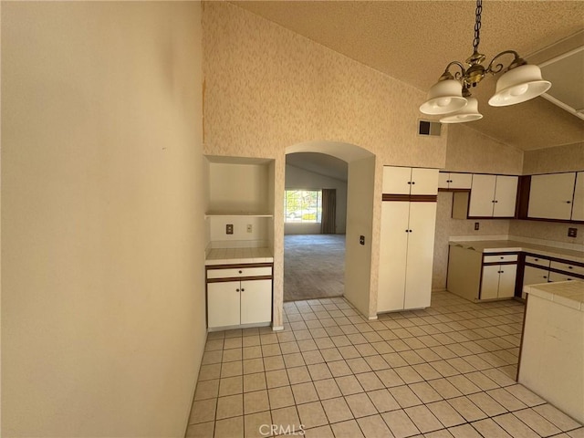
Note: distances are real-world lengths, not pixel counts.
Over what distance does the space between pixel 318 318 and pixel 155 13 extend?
317 centimetres

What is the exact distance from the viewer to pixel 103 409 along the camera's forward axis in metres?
0.66

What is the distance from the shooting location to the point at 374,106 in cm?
285

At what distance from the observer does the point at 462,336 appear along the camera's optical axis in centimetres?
277

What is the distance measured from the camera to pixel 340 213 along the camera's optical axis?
1101cm

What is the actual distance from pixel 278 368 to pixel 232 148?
7.24ft

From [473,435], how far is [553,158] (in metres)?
4.13

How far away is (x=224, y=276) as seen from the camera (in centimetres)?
265

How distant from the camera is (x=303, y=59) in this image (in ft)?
8.51

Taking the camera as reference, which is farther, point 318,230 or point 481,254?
point 318,230

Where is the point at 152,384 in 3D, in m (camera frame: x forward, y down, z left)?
(1.03, 0.71, 0.60)

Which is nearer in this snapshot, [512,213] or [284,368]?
[284,368]

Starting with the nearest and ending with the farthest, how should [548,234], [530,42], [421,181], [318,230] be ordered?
1. [530,42]
2. [421,181]
3. [548,234]
4. [318,230]

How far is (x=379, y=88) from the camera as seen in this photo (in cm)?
284

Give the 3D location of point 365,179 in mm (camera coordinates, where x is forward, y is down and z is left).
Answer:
(3156, -527, -975)

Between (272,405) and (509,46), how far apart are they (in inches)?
142

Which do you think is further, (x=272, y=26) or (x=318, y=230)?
(x=318, y=230)

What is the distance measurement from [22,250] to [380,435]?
2120 millimetres

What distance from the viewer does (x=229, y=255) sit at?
2.76 m

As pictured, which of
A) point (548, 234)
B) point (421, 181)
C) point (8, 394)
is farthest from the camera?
point (548, 234)

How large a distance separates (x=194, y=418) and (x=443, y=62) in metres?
3.85

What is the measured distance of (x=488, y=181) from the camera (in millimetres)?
3834

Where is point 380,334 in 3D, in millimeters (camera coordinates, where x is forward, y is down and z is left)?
(2781, 1350, -1029)
